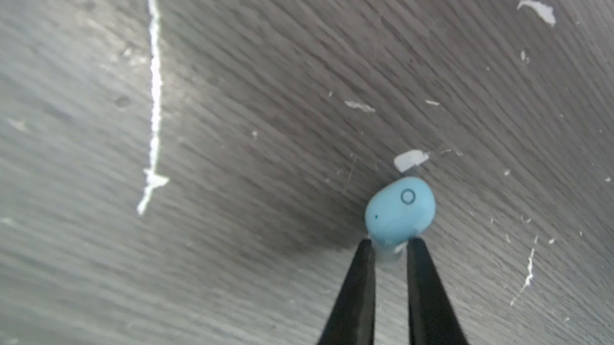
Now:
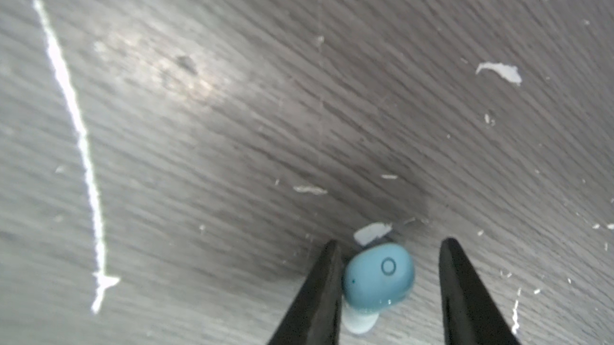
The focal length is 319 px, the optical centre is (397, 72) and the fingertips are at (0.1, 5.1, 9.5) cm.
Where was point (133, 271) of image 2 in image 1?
[183, 173]
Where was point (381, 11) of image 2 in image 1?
out of view
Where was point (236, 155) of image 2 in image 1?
[296, 60]
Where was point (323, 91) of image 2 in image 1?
[382, 5]
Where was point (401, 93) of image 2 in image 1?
[450, 18]
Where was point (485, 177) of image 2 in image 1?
[516, 115]
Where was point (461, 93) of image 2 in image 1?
[502, 26]
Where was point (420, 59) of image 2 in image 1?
out of view
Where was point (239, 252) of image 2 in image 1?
[287, 164]
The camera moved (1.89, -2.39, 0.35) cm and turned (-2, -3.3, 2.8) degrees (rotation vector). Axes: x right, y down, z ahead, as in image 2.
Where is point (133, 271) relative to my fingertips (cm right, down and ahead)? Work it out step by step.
Match in image 1: (183, 173)
Lens distortion: small
With the camera's turn undone = (183, 173) rotated by (2, 3.3, -2.8) degrees = (215, 167)
Disparity in y = 167 - 271 = -104 px
Pixels from centre = 167 - 72 = 95 px
Depth = (focal length * move down - pixels from centre * move ahead) / disparity = (319 * (-2.39) - 95 * 0.35) / (-104) = (-762.41 - 33.25) / (-104) = -795.66 / (-104) = 7.7 cm
Right of the camera: about -6.3 cm
Down from the camera: about 4.5 cm
From the fingertips = (right, down, depth) - fingertips = (-6.3, 4.5, 7.7) - (0.1, 5.1, 9.5) = (-6.4, -0.6, -1.8) cm
If I closed now, would that point be between the fingertips? no
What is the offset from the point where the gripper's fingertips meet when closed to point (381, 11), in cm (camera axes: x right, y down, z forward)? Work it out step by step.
Match in image 1: out of view, so can't triangulate
Depth: about 7.9 cm
Right of the camera = (x - centre x) * depth / focal length = (381 - 397) * 7.9 / 319 = -0.4 cm
Down from the camera = (y - centre y) * depth / focal length = (11 - 72) * 7.9 / 319 = -1.5 cm
From the fingertips = (right, down, depth) - fingertips = (-0.4, -1.5, 7.9) - (0.1, 5.1, 9.5) = (-0.5, -6.6, -1.6) cm
If I closed now, would that point be between the fingertips? no
